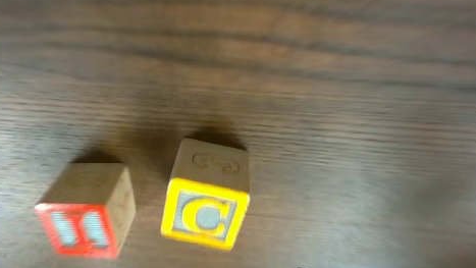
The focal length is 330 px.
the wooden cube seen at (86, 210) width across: 4.3 centimeters.
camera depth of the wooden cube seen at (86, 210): 13.1 centimeters.
